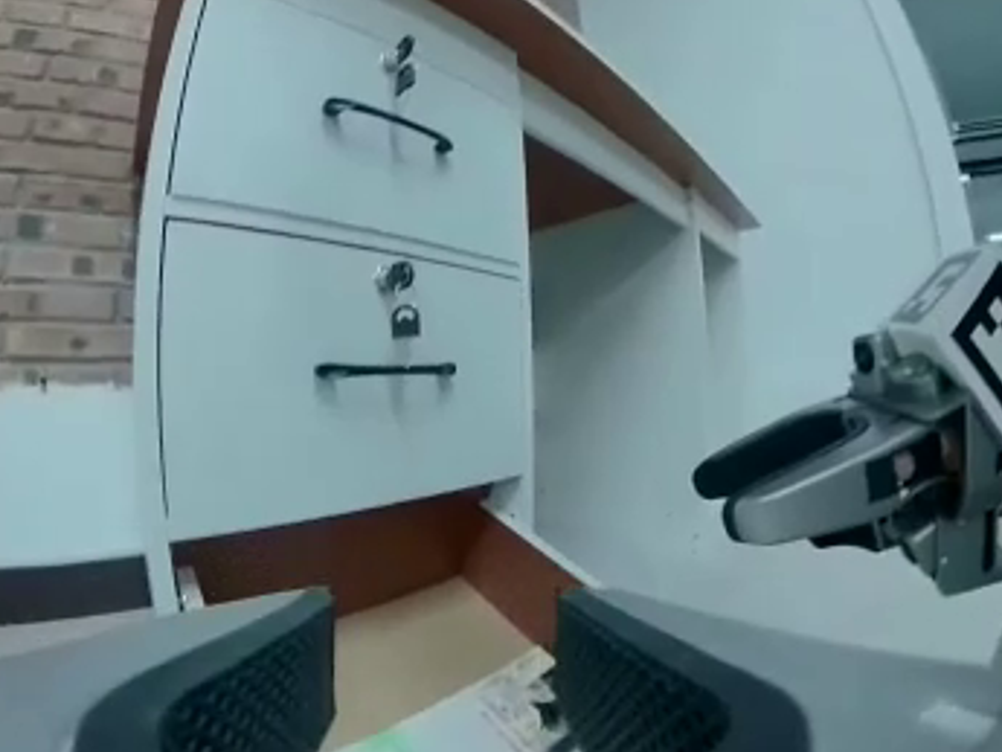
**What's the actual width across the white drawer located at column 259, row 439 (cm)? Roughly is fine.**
18

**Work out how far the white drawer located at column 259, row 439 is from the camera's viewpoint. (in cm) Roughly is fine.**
25

